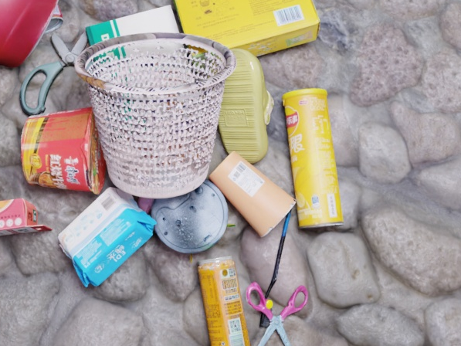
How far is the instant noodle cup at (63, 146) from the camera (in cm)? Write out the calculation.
Edges: (73, 109), (73, 190)
True size across the line of sight ≈ 12.5 cm
Size in pixels = 190 − 109 = 81 px
Focal length ≈ 710 px
Depth = focal length × true size ÷ size in pixels = 710 × 12.5 ÷ 81 = 109.6 cm
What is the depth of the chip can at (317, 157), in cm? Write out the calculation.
Edges: (304, 88), (321, 227)
True size across the line of sight ≈ 21.9 cm
Size in pixels = √((321 − 304)² + (227 − 88)²) = 140 px
Depth = focal length × true size ÷ size in pixels = 710 × 21.9 ÷ 140 = 111.1 cm
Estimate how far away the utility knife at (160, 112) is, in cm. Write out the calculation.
Edges: (103, 111), (217, 116)
True size across the line of sight ≈ 18.7 cm
Size in pixels = √((217 − 103)² + (116 − 111)²) = 114 px
Depth = focal length × true size ÷ size in pixels = 710 × 18.7 ÷ 114 = 116.5 cm
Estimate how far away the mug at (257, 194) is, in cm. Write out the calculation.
Edges: (221, 162), (280, 221)
True size across the line of sight ≈ 12.9 cm
Size in pixels = √((280 − 221)² + (221 − 162)²) = 83 px
Depth = focal length × true size ÷ size in pixels = 710 × 12.9 ÷ 83 = 110.3 cm
